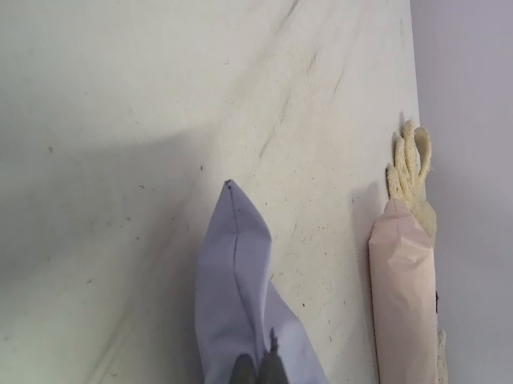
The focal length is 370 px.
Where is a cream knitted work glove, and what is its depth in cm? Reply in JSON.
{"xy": [405, 176], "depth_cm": 39.8}
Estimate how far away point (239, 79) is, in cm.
18.0
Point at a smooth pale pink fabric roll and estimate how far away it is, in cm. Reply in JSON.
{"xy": [401, 247], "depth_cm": 27.9}
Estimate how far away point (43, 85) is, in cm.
10.5
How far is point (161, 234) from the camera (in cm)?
13.8
